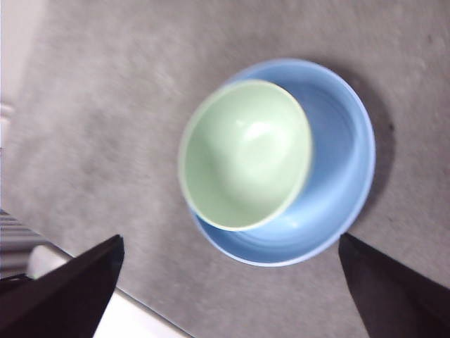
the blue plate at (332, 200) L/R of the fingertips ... Right
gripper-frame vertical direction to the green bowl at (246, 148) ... Down
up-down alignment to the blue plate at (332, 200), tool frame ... Down 5.9 centimeters
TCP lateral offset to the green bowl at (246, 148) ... Right 1.7 centimeters
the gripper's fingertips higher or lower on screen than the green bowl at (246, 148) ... Lower
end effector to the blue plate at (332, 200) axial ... 15.4 centimeters
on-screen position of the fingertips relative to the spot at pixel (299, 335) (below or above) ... Above
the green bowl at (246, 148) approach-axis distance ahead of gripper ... 22.2 centimeters
